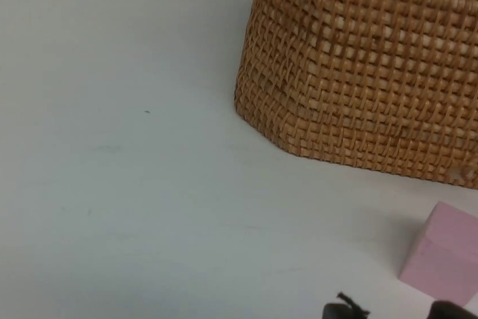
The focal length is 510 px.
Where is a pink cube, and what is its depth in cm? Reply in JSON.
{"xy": [452, 256], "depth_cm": 25.4}
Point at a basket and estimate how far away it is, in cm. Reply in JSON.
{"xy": [396, 85], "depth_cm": 29.9}
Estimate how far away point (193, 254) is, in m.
0.268
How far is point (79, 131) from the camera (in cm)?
32.7
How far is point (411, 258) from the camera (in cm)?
26.9
